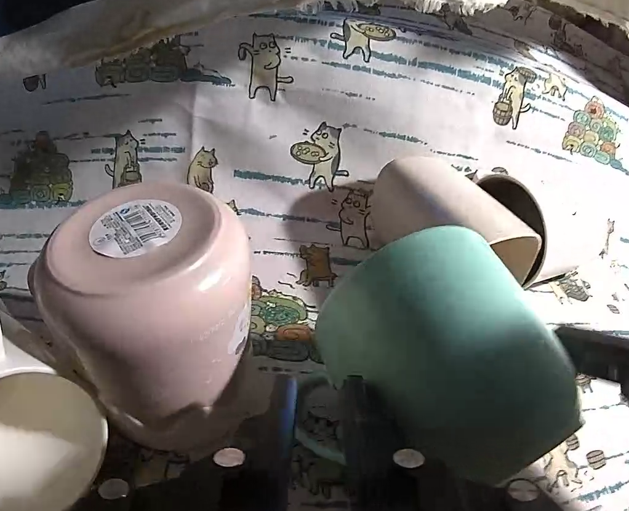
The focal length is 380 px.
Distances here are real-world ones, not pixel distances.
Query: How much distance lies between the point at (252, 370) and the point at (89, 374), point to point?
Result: 0.091 m
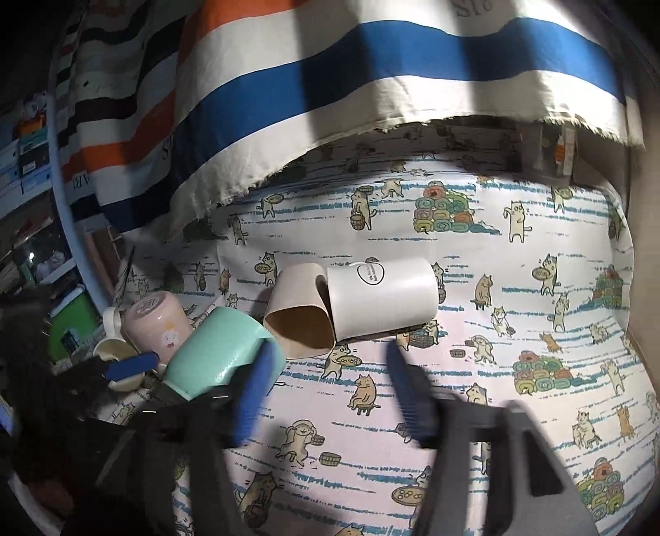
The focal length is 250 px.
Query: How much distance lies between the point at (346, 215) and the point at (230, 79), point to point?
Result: 0.210 m
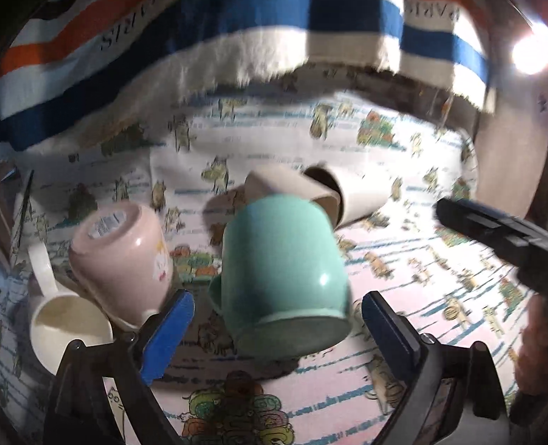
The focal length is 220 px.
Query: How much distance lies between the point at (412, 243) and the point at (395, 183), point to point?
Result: 0.136 m
